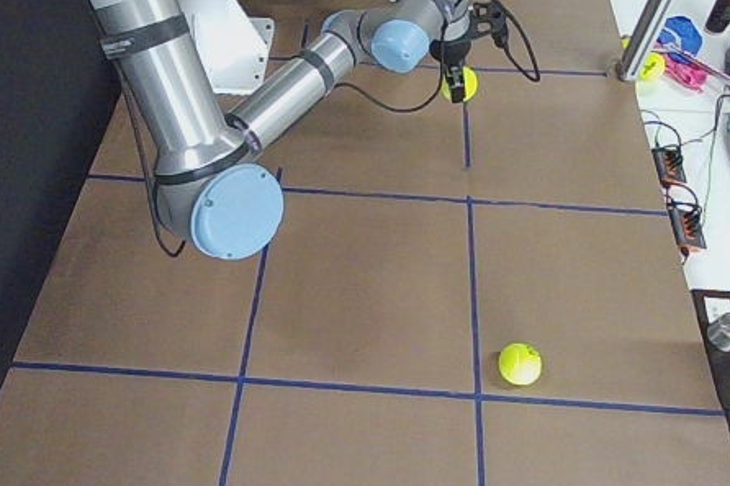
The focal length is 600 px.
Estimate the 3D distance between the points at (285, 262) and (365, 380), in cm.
27.6
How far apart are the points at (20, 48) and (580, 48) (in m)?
1.252
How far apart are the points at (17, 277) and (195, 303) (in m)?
0.399
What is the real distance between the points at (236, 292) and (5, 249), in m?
0.459
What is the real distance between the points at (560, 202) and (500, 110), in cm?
27.8
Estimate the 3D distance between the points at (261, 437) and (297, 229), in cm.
39.9
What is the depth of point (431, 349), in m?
1.058
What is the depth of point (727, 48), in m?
1.655
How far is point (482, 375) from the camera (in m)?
1.031
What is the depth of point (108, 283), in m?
1.126
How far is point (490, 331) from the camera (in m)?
1.077
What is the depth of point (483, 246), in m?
1.178
